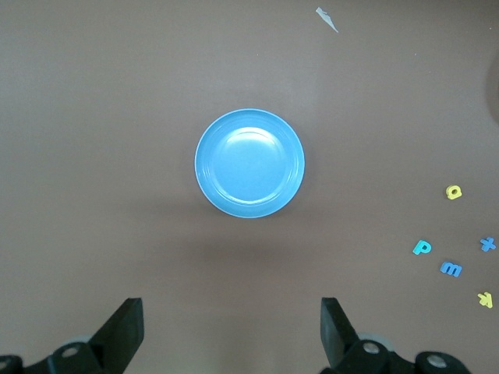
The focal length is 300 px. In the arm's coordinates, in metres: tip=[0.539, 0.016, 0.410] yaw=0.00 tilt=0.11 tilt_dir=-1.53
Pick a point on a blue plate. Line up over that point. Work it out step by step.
Blue plate: pixel (250, 159)
Where the gripper would land: (245, 181)
Offset right in the image ≈ 0.011 m
Offset up in the image ≈ 0.042 m
Image right, in the arm's axes = (cos(yaw), sin(yaw)) = (cos(0.00), sin(0.00)) = (1.000, 0.000)
Image up, in the arm's axes = (-sin(yaw), cos(yaw)) = (0.000, 1.000)
Move = offset right × image right + offset up × image up = 0.011 × (1.000, 0.000) + 0.042 × (0.000, 1.000) = (0.011, 0.042) m
Goal = tip + move = (0.539, 0.016) + (0.011, 0.042) = (0.550, 0.058) m
Length of the move = √(0.011² + 0.042²) = 0.043 m
Already lined up (within 0.02 m)? 0.043 ≥ 0.02, so no
